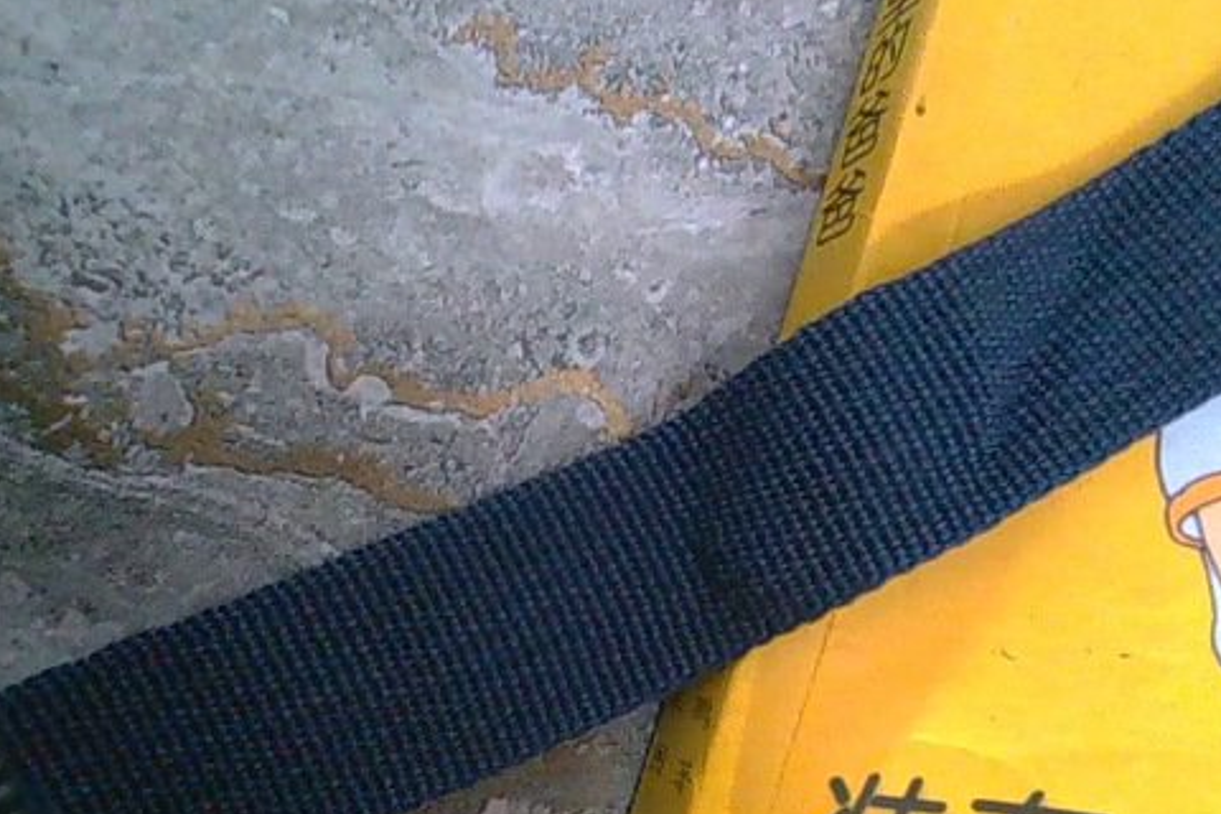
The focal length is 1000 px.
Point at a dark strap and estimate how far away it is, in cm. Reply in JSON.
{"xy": [237, 736], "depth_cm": 8.5}
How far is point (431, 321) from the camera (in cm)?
8.9
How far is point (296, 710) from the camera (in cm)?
8.6
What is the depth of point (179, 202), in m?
0.081
